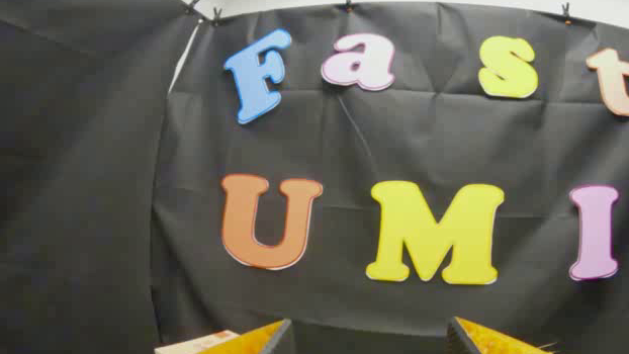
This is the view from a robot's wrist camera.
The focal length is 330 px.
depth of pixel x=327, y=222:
90.5 cm
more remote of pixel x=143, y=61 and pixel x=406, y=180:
pixel x=143, y=61
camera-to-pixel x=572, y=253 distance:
65.5 cm
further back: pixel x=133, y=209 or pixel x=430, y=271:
pixel x=133, y=209
